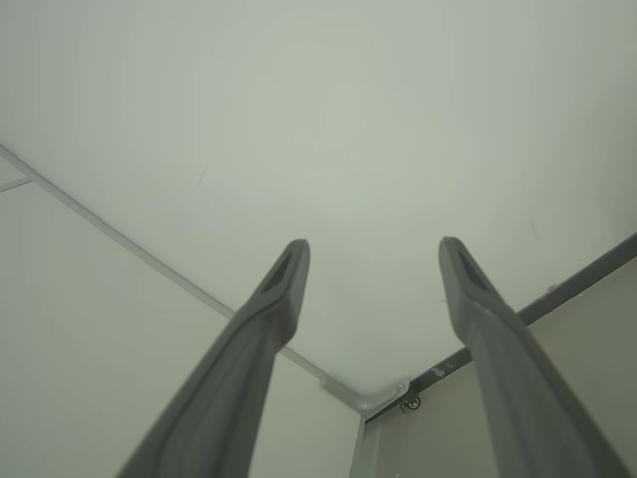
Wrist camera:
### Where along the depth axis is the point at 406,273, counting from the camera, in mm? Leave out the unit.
785

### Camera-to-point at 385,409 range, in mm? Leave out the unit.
1027

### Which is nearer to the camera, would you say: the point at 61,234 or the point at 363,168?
point at 363,168

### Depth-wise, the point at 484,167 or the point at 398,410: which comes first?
point at 484,167

